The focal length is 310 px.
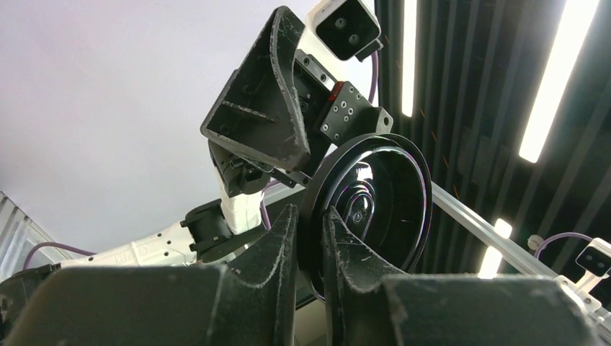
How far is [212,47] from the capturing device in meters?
0.68

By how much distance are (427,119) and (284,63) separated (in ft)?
8.58

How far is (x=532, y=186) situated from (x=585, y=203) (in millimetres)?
264

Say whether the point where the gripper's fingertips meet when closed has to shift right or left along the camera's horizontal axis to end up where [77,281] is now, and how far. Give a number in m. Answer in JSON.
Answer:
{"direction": "left", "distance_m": 0.025}

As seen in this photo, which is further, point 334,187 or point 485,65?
point 485,65

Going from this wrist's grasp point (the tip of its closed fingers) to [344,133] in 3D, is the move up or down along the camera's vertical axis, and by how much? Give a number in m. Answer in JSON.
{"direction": "up", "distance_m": 0.053}

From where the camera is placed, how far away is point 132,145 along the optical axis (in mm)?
715

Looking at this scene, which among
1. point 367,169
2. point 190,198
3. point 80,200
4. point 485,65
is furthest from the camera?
point 485,65

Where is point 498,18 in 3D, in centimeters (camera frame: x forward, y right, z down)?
(170.0, 104.0, -85.4)

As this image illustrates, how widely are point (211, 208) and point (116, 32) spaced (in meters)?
0.39

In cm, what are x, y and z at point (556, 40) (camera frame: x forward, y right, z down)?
(131.9, 105.4, -56.7)

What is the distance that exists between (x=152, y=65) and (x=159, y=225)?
0.43 metres

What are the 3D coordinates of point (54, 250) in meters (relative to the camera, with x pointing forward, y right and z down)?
(0.737, -0.614, 0.185)

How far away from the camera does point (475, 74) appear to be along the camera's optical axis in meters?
2.01

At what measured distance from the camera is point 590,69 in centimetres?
138.2

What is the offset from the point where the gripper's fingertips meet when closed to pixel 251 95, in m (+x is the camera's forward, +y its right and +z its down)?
(0.057, -0.039, -0.071)

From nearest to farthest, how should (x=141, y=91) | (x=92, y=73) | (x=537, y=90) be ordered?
(x=92, y=73) < (x=141, y=91) < (x=537, y=90)

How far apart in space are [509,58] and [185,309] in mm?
2200

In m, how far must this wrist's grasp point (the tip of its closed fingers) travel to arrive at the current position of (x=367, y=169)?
0.04

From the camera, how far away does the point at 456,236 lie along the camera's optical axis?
283.2 centimetres

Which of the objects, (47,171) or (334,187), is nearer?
(334,187)

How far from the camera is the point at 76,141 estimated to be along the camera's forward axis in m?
0.66

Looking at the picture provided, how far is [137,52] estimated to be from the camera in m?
0.63

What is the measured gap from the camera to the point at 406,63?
8.289 feet

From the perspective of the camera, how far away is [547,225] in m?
1.82

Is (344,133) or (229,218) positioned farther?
(229,218)

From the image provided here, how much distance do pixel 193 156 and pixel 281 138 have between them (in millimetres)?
691
